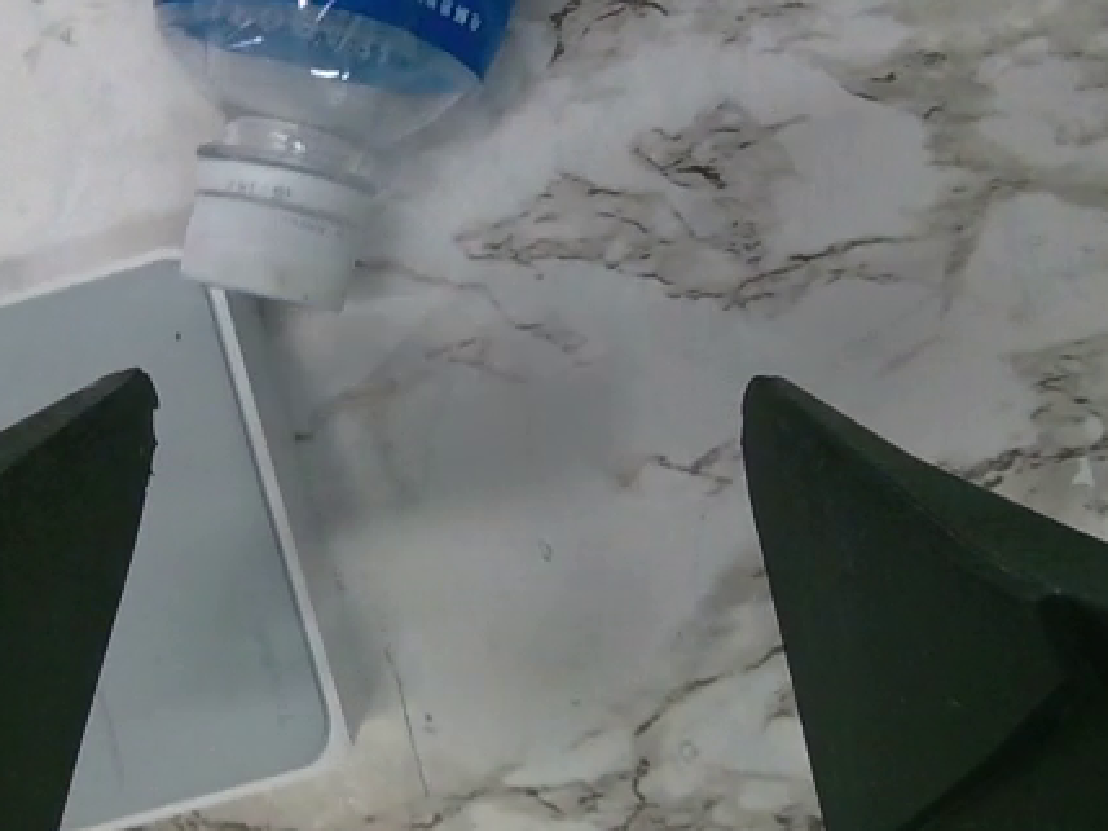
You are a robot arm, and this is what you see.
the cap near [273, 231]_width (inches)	1.1
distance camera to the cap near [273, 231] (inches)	6.6
